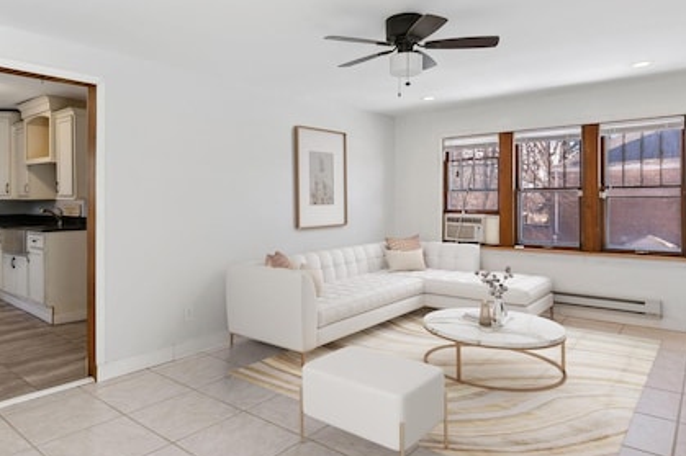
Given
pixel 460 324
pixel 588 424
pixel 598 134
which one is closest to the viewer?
pixel 588 424

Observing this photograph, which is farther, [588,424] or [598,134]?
[598,134]

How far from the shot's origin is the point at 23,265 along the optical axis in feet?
17.5

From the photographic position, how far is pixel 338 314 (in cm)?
427

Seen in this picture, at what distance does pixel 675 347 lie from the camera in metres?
4.61

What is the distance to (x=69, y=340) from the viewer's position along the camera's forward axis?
4.49m

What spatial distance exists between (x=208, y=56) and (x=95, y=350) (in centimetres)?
248

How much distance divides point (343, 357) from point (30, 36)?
302 cm

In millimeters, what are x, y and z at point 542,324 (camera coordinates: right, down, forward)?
(1522, 734, 3923)

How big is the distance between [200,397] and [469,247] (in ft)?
12.7

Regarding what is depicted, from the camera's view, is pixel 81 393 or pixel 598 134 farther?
pixel 598 134

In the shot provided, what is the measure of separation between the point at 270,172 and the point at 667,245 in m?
4.16

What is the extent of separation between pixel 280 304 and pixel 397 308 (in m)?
1.50

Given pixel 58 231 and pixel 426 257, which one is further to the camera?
pixel 426 257

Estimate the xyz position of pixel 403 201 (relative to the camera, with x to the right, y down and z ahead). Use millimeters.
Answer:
(841, -388, 6979)

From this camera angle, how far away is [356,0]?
281 centimetres

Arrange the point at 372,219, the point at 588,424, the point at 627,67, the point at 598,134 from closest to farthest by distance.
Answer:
the point at 588,424 < the point at 627,67 < the point at 598,134 < the point at 372,219

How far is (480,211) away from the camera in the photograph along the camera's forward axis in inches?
251

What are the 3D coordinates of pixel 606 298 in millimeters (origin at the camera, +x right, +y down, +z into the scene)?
(2780, 733, 5460)

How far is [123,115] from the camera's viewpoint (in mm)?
3660

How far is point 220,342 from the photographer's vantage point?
4.55 meters

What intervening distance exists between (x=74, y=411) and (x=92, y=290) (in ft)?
2.96

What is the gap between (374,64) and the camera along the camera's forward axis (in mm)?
4204
